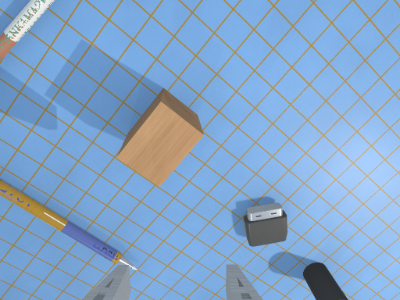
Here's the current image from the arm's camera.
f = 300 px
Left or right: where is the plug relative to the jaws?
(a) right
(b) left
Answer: (a)
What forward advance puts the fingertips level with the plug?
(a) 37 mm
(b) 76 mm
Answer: (b)
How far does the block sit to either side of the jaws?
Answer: Left by 10 mm.
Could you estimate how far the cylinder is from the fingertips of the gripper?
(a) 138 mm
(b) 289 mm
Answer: (a)
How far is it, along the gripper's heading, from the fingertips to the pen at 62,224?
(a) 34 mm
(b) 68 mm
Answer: (b)
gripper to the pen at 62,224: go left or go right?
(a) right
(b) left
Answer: (b)
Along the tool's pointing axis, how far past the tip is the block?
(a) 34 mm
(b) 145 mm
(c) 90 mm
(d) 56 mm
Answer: (a)
